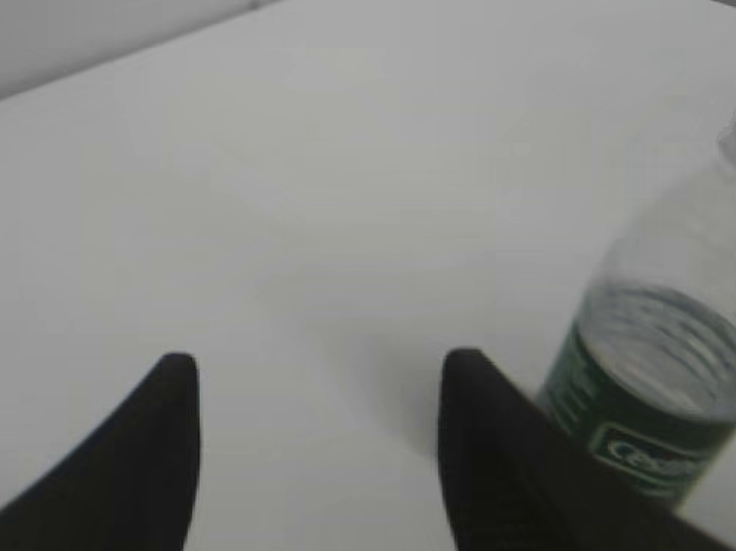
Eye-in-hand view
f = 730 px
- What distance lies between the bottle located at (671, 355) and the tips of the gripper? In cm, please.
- 13.6 centimetres
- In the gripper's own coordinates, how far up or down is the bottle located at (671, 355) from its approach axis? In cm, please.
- down by 4.3 centimetres
